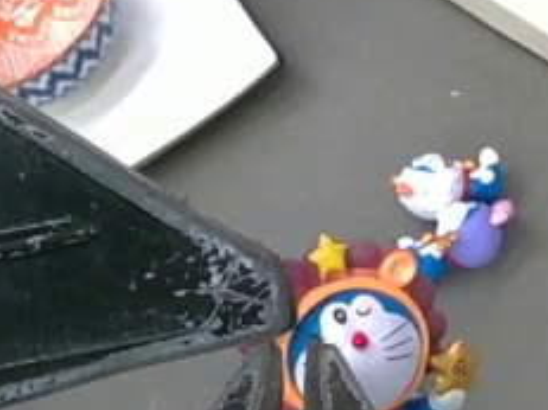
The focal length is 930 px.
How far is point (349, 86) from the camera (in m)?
0.483
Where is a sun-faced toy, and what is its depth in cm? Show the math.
Position in the image: (361, 295)
Edge pixels: (296, 313), (472, 372)
Apparent size = √((472 - 296)² + (372 - 313)²) = 186 px
Physical size ≈ 3.5 cm
Distance = focal length · physical size / apparent size = 930 · 3.5 / 186 = 17.5 cm
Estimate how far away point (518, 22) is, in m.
0.447
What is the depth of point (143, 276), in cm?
15.1
